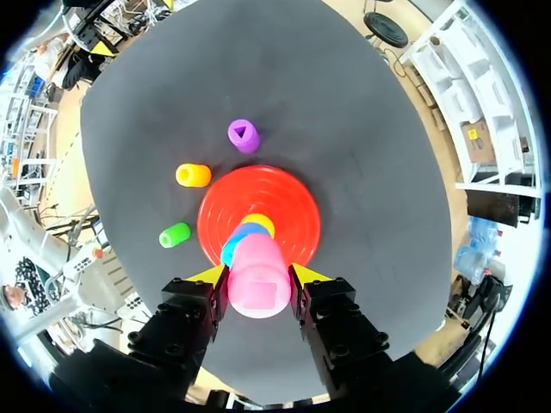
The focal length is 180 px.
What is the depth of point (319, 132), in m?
0.23
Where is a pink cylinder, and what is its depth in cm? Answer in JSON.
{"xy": [258, 280], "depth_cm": 7.9}
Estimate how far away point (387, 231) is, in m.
0.24
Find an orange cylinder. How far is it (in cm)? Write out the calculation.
Pixel: (193, 175)
Endpoints: (194, 163), (194, 187)
Size in the image = 187 - 163 = 24 px
Physical size ~ 2.9 cm
Distance = focal length * physical size / size in the image = 180 * 2.9 / 24 = 21.8 cm
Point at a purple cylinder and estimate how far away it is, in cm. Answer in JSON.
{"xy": [242, 136], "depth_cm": 20.7}
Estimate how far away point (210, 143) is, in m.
0.25
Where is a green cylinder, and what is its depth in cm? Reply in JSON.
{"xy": [175, 234], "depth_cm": 22.7}
